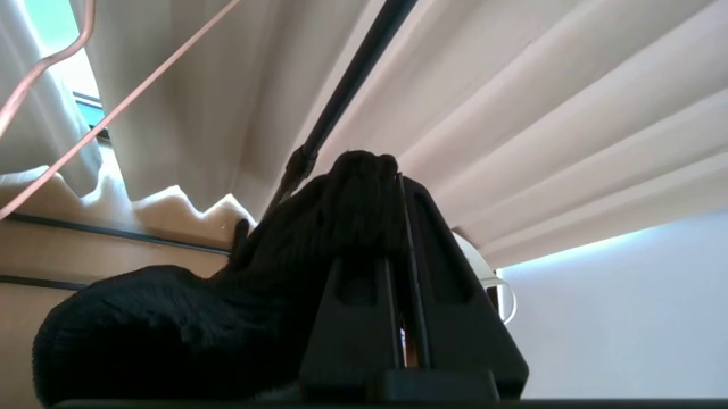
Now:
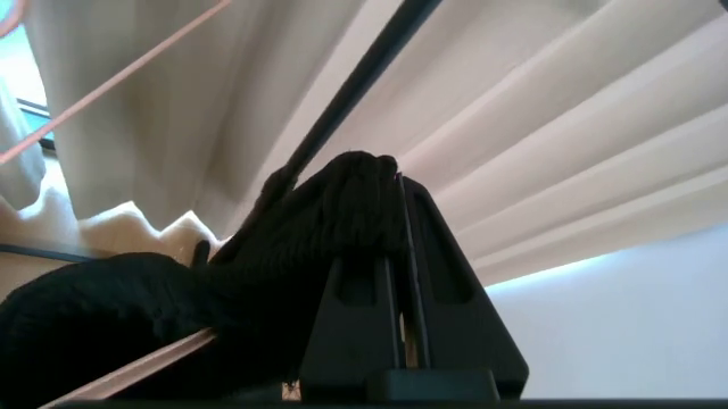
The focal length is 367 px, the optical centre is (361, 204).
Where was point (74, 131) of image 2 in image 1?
[124, 122]
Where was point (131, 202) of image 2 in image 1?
[176, 186]
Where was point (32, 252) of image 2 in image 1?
[94, 230]
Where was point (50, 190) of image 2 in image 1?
[107, 177]
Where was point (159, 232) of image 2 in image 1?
[202, 213]
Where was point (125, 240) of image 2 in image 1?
[174, 219]
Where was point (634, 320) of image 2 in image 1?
[668, 304]
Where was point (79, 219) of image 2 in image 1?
[132, 201]
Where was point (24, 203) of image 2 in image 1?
[86, 191]
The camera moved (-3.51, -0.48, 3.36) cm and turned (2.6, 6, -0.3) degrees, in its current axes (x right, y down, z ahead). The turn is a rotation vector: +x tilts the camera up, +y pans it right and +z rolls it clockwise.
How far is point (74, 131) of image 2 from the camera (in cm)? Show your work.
Same point in image 1: (124, 122)
Lens distortion: small
Corrected for the turn = (124, 122) rotated by (-2.6, -6, 0.3) degrees = (69, 132)
Disparity in x = 69 - 74 = -5 px, too small to triangulate
Depth: about 73.3 cm
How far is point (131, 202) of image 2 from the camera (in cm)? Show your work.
Same point in image 1: (176, 186)
Lens distortion: small
Corrected for the turn = (176, 186) rotated by (-2.6, -6, 0.3) degrees = (125, 201)
Disparity in x = 125 - 131 = -6 px, too small to triangulate
Depth: about 101.9 cm
